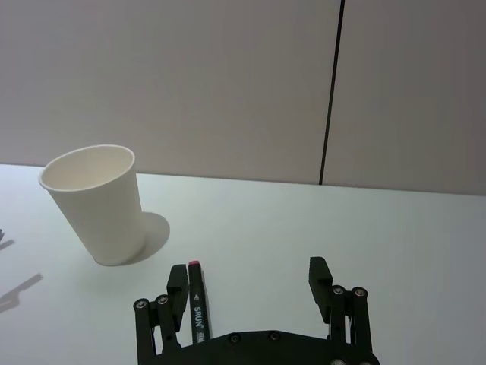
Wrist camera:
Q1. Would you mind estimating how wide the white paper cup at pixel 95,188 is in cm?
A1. About 7.7 cm.

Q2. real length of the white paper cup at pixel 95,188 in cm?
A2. About 12.7 cm.

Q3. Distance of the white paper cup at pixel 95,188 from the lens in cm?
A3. About 26.1 cm.

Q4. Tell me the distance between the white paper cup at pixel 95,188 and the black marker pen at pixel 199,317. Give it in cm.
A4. About 14.4 cm.

